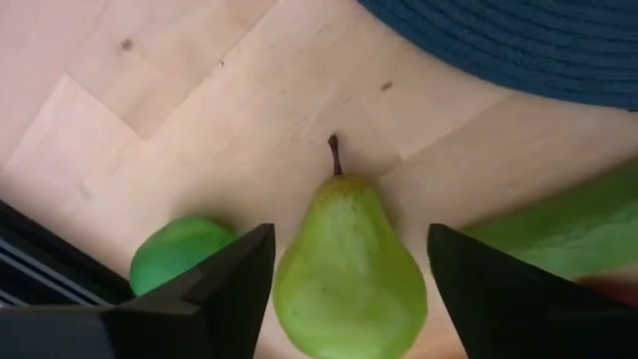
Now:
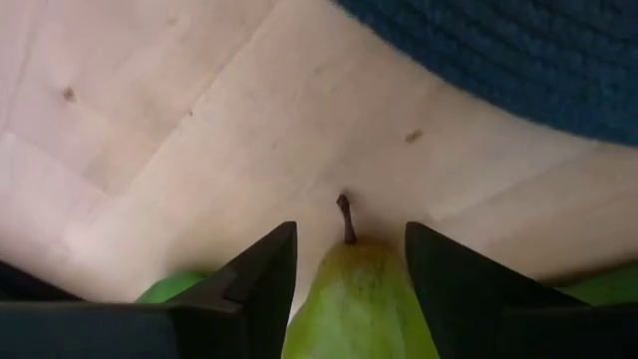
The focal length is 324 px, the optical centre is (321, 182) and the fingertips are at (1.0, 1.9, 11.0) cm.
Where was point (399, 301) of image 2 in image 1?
[376, 226]
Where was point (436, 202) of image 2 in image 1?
[402, 143]
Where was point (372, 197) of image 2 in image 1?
[355, 137]
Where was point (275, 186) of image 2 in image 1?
[280, 128]
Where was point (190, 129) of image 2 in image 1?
[219, 76]
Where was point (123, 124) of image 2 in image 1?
[166, 71]
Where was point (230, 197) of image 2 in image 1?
[243, 140]
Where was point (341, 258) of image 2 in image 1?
[331, 189]
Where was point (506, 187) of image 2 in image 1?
[452, 129]
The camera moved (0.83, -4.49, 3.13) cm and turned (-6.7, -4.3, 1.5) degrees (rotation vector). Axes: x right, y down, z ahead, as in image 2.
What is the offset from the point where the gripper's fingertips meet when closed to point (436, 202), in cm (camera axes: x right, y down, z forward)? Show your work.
In image 1: (402, 143)
Lens distortion: small
Corrected for the turn = (402, 143) rotated by (6.7, 4.3, -1.5) degrees = (429, 100)
Shift in y = 100 - 202 = -102 px
Pixels from centre = 100 - 182 = -82 px
Depth = (focal length * move down - pixels from centre * move ahead) / shift = (324 * (-4.49) - (-82) * 3.13) / (-102) = (-1454.76 - (-256.66)) / (-102) = -1198.1 / (-102) = 11.7 cm
Right of the camera = (x - centre x) * depth / focal length = (436 - 321) * 11.7 / 324 = 4.2 cm
Down from the camera = (y - centre y) * depth / focal length = (202 - 182) * 11.7 / 324 = 0.7 cm
Offset = (right, down, depth) - fingertips = (4.2, 0.7, 11.7) - (1.0, 1.9, 11.0) = (3.2, -1.2, 0.7) cm
Between the fingers? maybe
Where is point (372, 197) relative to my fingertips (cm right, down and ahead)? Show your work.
In image 1: (355, 137)
Lens distortion: small
Corrected for the turn = (355, 137) rotated by (6.7, 4.3, -1.5) degrees = (379, 96)
Shift in y = 96 - 197 = -101 px
Pixels from centre = 96 - 182 = -86 px
Depth = (focal length * move down - pixels from centre * move ahead) / shift = (324 * (-4.49) - (-86) * 3.13) / (-101) = (-1454.76 - (-269.18)) / (-101) = -1185.58 / (-101) = 11.7 cm
Right of the camera = (x - centre x) * depth / focal length = (372 - 321) * 11.7 / 324 = 1.8 cm
Down from the camera = (y - centre y) * depth / focal length = (197 - 182) * 11.7 / 324 = 0.5 cm
Offset = (right, down, depth) - fingertips = (1.8, 0.5, 11.7) - (1.0, 1.9, 11.0) = (0.8, -1.4, 0.7) cm
Between the fingers? maybe
